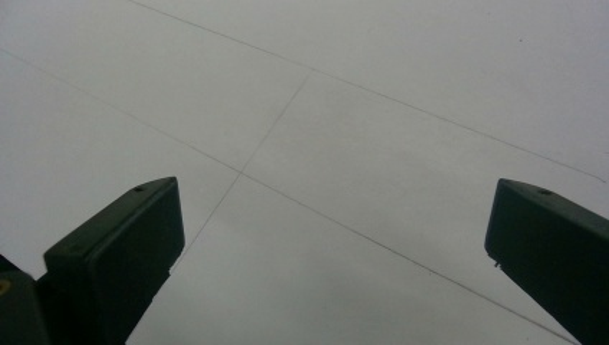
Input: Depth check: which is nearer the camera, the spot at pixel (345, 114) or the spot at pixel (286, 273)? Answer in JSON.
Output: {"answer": "spot at pixel (286, 273)"}
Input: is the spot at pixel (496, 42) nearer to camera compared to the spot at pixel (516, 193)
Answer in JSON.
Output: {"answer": false}
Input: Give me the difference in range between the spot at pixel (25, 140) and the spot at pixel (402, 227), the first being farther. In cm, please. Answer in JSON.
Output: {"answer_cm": 4.2}
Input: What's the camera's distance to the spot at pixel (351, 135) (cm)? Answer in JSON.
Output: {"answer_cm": 20.0}
